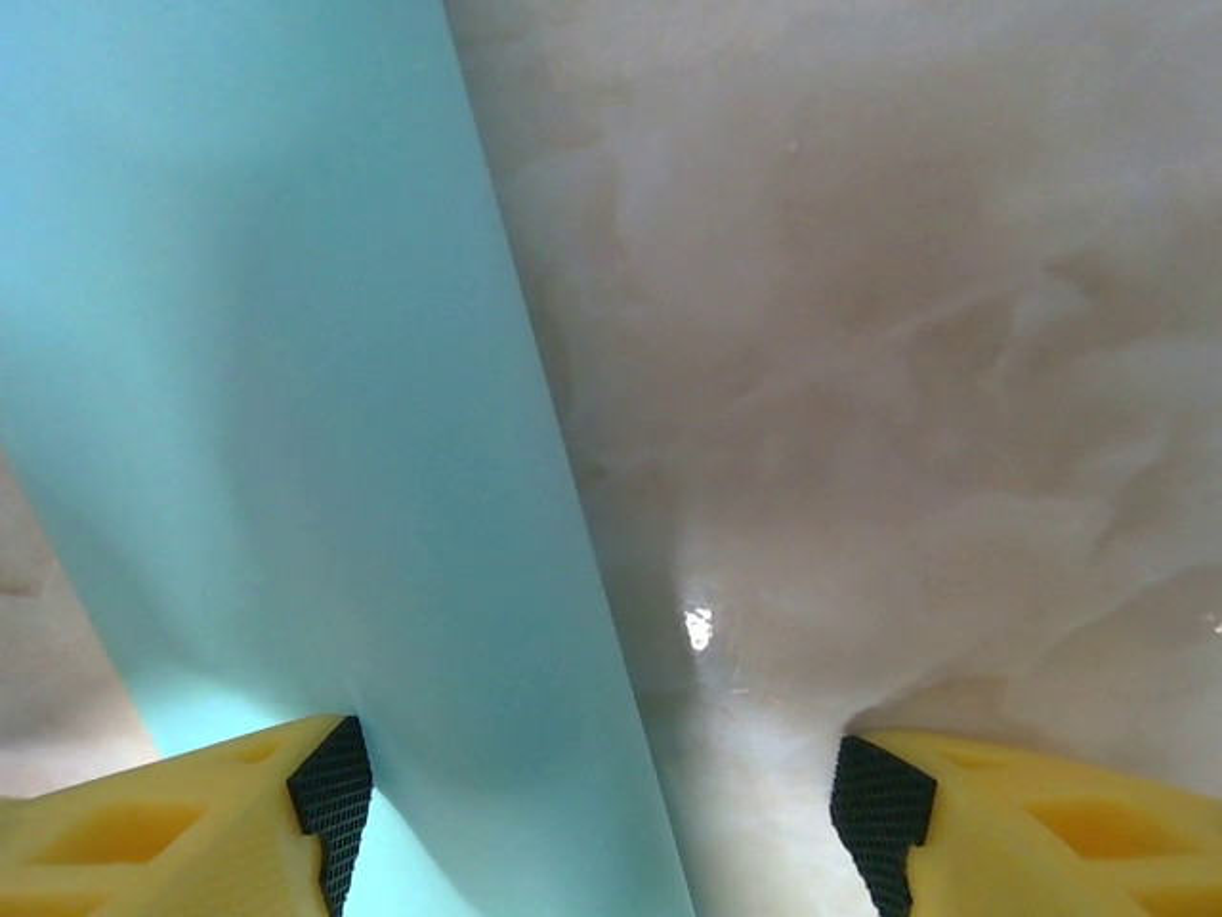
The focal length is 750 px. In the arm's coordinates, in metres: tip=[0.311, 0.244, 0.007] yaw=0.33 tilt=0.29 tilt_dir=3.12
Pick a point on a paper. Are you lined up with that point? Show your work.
Paper: pixel (287, 381)
Spot straight below the gripper: (619, 741)
Offset right in the image: about -0.041 m
Offset up in the image: about 0.045 m
Image right, in the arm's axes = (cos(yaw), sin(yaw)) = (cos(0.33), sin(0.33)) = (0.946, 0.324)
Image up, in the arm's axes = (-sin(yaw), cos(yaw)) = (-0.324, 0.946)
Move = offset right * image right + offset up * image up = -0.041 * (0.946, 0.324) + 0.045 * (-0.324, 0.946) = (-0.053, 0.029) m
Goal = tip + move = (0.311, 0.244) + (-0.053, 0.029) = (0.258, 0.273) m
Length of the move = sqrt((-0.053)^2 + 0.029^2) = 0.060 m
Lined up (within 0.02 m)? 0.060 >= 0.02, so no
